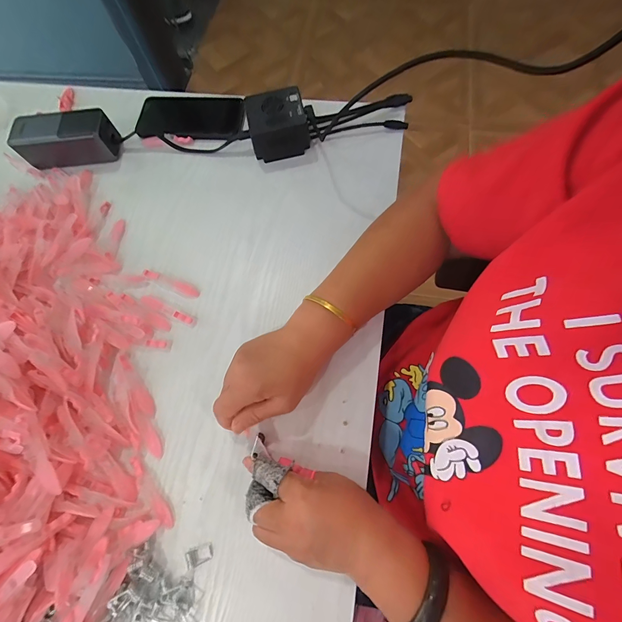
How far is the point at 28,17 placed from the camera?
145.4 cm

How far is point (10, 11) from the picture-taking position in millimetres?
1426

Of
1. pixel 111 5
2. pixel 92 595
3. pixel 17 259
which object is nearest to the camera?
pixel 92 595

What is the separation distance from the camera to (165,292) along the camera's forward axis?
408mm

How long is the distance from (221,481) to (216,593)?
92 mm

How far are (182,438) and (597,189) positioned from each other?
1.314ft

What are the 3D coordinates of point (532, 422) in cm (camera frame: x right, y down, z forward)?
(15.5, 7.8, 23.1)

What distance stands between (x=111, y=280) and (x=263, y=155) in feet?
0.85

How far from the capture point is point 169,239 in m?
0.42

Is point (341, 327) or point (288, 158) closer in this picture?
point (341, 327)

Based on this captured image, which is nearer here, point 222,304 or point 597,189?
point 597,189

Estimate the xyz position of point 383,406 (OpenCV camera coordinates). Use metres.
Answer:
(0.091, 0.119, 0.410)

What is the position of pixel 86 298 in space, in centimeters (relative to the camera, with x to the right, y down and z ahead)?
(-27.1, -1.5, 39.4)

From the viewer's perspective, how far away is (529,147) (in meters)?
0.24

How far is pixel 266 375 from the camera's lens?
30.0cm

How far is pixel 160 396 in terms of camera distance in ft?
1.18

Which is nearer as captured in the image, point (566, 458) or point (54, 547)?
point (566, 458)

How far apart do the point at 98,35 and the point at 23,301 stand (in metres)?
1.83

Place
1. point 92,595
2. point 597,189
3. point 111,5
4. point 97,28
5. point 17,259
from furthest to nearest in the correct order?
point 97,28, point 111,5, point 17,259, point 92,595, point 597,189

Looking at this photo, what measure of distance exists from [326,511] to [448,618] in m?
0.11

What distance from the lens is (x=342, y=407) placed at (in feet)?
1.14

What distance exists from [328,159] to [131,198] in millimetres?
279

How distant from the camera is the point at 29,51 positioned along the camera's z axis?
1547 millimetres
